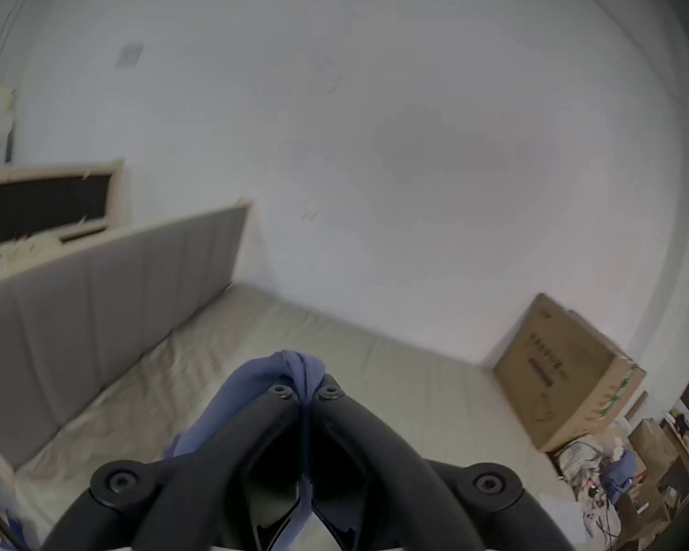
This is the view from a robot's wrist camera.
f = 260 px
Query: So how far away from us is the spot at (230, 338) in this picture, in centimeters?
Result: 83.5 cm
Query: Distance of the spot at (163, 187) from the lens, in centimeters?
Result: 109.4 cm
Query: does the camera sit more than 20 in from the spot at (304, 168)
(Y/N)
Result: Y
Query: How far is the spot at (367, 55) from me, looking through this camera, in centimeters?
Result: 87.1 cm
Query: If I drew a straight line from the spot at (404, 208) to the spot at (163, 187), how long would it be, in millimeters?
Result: 1203 mm
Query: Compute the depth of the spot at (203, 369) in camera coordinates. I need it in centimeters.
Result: 65.7 cm
